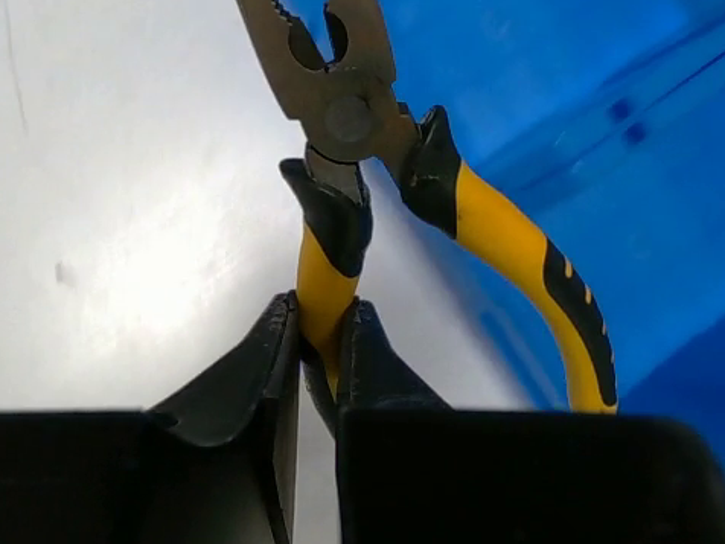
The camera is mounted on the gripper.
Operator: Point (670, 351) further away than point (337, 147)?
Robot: Yes
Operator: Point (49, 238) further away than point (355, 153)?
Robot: Yes
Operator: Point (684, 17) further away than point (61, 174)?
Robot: Yes
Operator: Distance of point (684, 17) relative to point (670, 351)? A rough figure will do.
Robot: Estimated: 20 cm.
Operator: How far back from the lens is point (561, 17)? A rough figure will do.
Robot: 33 cm.
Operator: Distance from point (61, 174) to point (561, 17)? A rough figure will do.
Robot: I get 28 cm.
